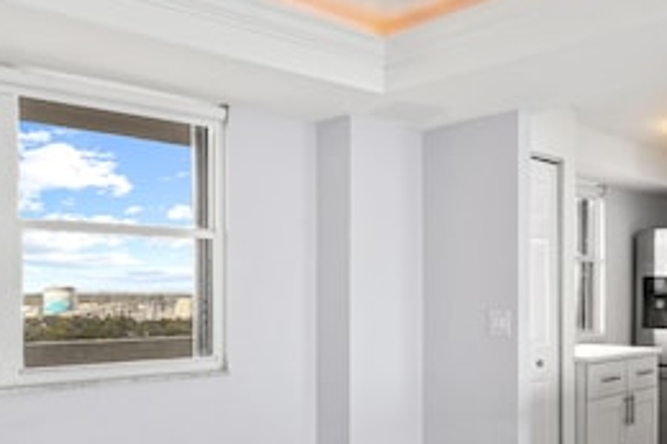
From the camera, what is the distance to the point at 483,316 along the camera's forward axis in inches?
151

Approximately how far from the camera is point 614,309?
21.0 feet

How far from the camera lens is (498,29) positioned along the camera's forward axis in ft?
9.92

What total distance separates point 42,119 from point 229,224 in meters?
0.92

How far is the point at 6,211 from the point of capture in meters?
3.20

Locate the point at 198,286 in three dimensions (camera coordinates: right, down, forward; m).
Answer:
(-0.64, 0.32, 3.77)

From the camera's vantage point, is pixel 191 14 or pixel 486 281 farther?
pixel 486 281

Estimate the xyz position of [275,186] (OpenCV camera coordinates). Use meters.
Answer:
(-0.28, -0.16, 3.96)

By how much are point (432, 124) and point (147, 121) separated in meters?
1.43

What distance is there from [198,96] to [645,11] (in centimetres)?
198

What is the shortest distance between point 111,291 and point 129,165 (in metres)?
0.57

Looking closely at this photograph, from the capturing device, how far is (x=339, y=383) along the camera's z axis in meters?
3.84

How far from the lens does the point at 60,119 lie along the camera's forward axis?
3441 millimetres

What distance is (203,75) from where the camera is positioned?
3.32 meters

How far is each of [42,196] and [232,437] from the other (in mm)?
1382

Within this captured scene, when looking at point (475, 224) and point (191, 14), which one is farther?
point (475, 224)

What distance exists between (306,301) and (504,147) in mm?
1271

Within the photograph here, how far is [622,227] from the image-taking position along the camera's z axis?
6520mm

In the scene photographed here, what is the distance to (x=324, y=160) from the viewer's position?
13.3 ft

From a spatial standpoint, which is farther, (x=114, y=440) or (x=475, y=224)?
(x=475, y=224)

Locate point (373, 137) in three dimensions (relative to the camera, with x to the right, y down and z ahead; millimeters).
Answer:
(215, -413, 4006)
